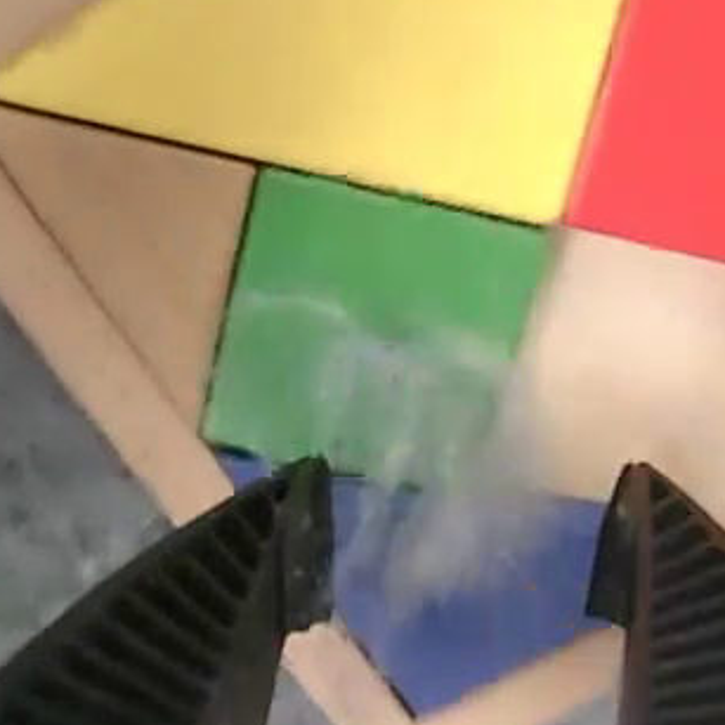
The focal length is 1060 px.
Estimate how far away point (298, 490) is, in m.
0.124
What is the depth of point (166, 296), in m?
0.129
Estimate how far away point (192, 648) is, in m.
0.097
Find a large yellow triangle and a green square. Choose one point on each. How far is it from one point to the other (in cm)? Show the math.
Large yellow triangle: pixel (397, 20), depth ≈ 12.2 cm
Green square: pixel (376, 308), depth ≈ 12.9 cm
Difference across the image ≈ 3.3 cm
Depth difference = 12.9 − 12.2 = 0.7 cm
Distance = √(difference across the image² + depth difference²) = √(3.3² + 0.7²) = 3.4 cm
